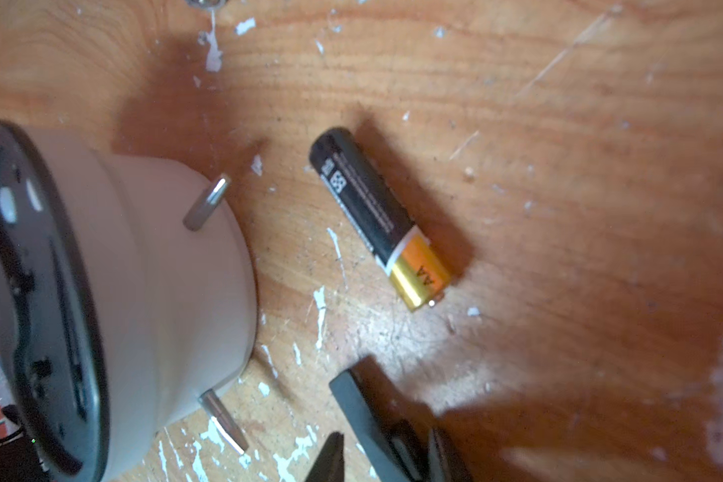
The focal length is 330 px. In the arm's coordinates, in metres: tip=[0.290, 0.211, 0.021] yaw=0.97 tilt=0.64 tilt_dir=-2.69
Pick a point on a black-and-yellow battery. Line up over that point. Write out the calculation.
Black-and-yellow battery: pixel (394, 238)
Going straight down, the gripper lands at: (400, 439)
Offset right in the image ≈ 0.003 m
Offset up in the image ≈ 0.057 m
Image right, in the arm's axes = (cos(yaw), sin(yaw)) = (cos(0.97), sin(0.97)) = (0.565, 0.825)
Image up, in the arm's axes = (-sin(yaw), cos(yaw)) = (-0.825, 0.565)
Move = offset right * image right + offset up * image up = 0.003 * (0.565, 0.825) + 0.057 * (-0.825, 0.565) = (-0.045, 0.035) m
New position = tip + move = (0.290, 0.211) + (-0.045, 0.035) = (0.245, 0.246) m
Distance to move = sqrt((-0.045)^2 + 0.035^2) = 0.057 m
Lined up before moving (within 0.02 m)? 0.057 >= 0.02, so no
